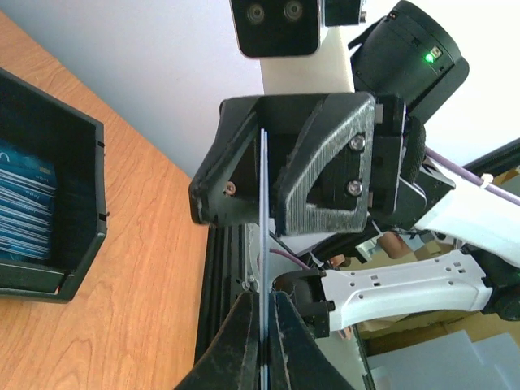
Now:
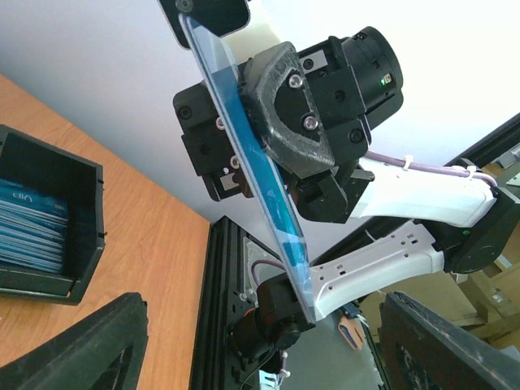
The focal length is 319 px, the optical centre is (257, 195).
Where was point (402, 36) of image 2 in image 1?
[465, 12]
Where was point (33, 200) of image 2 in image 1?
[11, 159]
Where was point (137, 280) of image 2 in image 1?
[135, 265]
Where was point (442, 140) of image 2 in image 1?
[473, 138]
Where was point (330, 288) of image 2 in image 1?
[360, 296]
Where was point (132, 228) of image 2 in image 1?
[129, 201]
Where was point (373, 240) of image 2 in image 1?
[379, 232]
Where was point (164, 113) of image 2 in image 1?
[175, 65]
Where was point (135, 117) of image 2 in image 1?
[139, 65]
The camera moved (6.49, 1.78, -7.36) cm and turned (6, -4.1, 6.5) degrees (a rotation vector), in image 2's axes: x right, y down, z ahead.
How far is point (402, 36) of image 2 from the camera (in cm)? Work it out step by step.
Match in image 1: (465, 12)
Lens distortion: small
Without the rotation = (465, 12) rotated by (-6, 4.1, -6.5) degrees = (465, 24)
Parallax in x = 465 - 402 = 63 px
Pixels from centre = 465 - 257 = 208 px
Depth = (focal length * move right - pixels from centre * move ahead) / parallax = (319 * 6.49 - 208 * (-7.36)) / 63 = (2070.31 - (-1530.88)) / 63 = 3601.19 / 63 = 57.2 cm
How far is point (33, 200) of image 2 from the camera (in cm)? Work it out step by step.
Match in image 1: (11, 159)
Lens distortion: small
Without the rotation = (11, 159) rotated by (-6, 4.1, -6.5) degrees = (45, 219)
Parallax in y = 219 - 200 = 19 px
Pixels from centre = 219 - 195 = 24 px
Depth = (focal length * move down - pixels from centre * move ahead) / parallax = (319 * 1.78 - 24 * (-7.36)) / 19 = (567.82 - (-176.64)) / 19 = 744.46 / 19 = 39.2 cm
